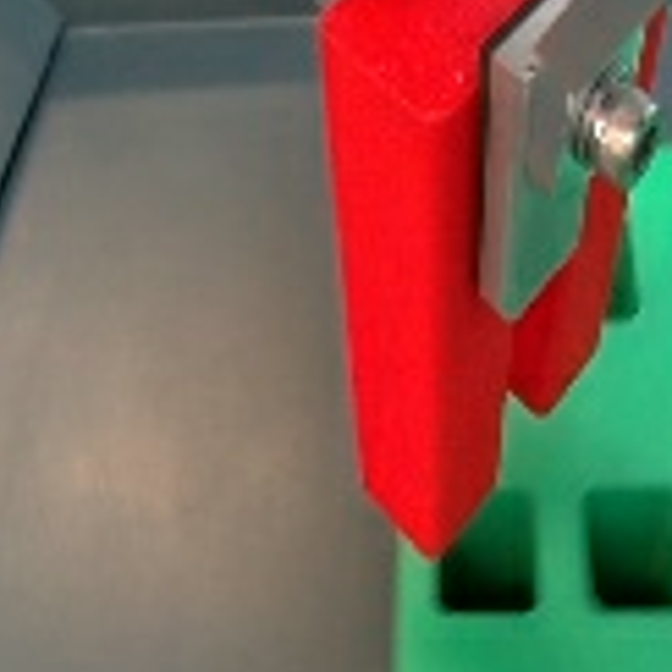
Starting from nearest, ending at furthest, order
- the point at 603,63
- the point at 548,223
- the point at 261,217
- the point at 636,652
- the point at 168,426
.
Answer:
the point at 603,63 < the point at 548,223 < the point at 636,652 < the point at 168,426 < the point at 261,217

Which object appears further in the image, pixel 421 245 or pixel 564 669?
pixel 564 669

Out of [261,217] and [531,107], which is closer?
[531,107]

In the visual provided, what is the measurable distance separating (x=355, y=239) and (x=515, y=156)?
1.33 inches

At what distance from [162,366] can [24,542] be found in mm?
67

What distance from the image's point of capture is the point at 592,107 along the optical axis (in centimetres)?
10.9

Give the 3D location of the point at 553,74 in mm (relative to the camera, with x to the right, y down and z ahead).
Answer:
(28, -25, 109)

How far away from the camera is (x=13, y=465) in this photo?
317mm

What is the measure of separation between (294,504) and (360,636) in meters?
0.043

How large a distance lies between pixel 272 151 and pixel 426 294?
249mm

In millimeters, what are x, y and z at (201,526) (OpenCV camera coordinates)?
(-45, 48, 293)

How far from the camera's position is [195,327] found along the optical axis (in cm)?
33.5

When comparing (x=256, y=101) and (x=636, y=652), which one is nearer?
(x=636, y=652)

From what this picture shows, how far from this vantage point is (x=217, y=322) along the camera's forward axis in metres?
0.335

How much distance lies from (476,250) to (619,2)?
0.129 ft

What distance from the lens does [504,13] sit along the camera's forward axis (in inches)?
4.82

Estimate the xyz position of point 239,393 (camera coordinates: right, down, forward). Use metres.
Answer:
(-0.034, 0.016, 0.318)

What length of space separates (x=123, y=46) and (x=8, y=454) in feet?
0.569

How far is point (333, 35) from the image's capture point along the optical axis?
0.122 meters

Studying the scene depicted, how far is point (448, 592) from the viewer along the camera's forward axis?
24.8 centimetres

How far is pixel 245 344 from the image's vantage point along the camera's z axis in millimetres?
328

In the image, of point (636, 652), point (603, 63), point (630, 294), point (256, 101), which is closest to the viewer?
point (603, 63)

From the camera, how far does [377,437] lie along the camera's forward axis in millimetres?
175
